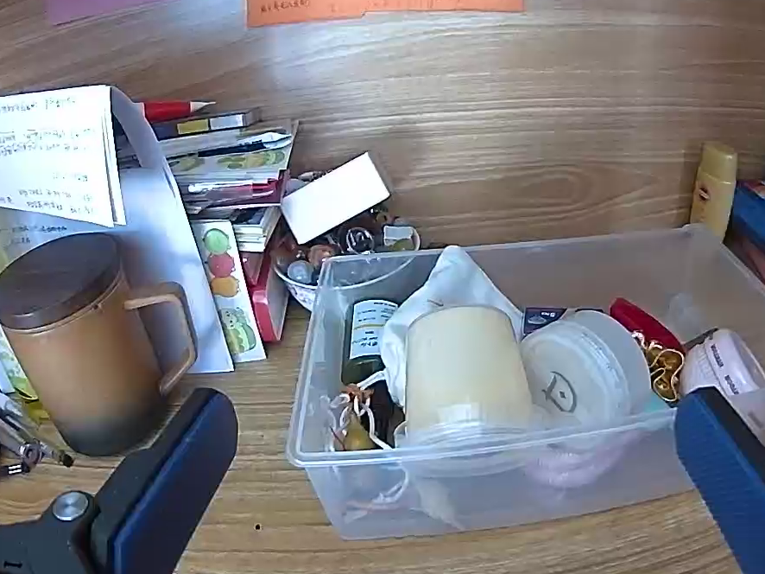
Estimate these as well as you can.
Q: A vertical line sweeps across the photo from left to right. Which does it reach last, the brown lidded mug or the cream jar?
A: the cream jar
Q: If the cream jar got shoved away from the brown lidded mug, would it move to the right from the camera's view?
A: yes
